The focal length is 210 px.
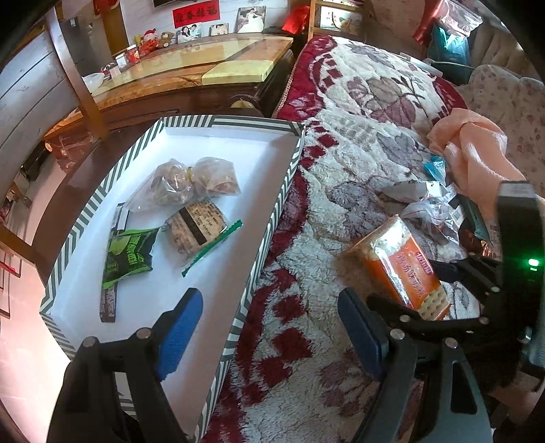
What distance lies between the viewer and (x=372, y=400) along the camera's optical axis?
0.12 m

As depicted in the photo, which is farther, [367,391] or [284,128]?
[284,128]

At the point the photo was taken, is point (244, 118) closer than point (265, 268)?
No

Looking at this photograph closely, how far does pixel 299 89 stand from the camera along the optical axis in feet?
1.23

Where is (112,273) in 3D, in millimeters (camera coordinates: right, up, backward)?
(-144, -35, -150)

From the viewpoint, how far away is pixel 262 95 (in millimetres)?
492

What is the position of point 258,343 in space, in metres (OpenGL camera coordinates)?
(-0.010, -0.093, -0.162)

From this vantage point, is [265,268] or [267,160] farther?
[267,160]

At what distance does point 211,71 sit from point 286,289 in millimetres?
579

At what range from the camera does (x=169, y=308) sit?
159 millimetres

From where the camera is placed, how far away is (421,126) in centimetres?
33.9

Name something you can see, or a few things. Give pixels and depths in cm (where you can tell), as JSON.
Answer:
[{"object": "wooden marble-top table", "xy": [191, 72], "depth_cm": 44.0}, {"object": "brown printed packet", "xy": [198, 227], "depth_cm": 17.1}, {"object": "green packet", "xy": [128, 256], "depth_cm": 15.1}, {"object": "striped box", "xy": [273, 218], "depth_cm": 15.9}, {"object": "peach cloth", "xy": [477, 150]}]

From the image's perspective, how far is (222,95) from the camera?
477 millimetres

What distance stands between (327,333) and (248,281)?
8.7cm

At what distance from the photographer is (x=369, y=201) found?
223 millimetres

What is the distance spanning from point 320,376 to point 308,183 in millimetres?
202

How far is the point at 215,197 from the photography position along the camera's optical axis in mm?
215

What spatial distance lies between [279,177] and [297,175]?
0.04 meters
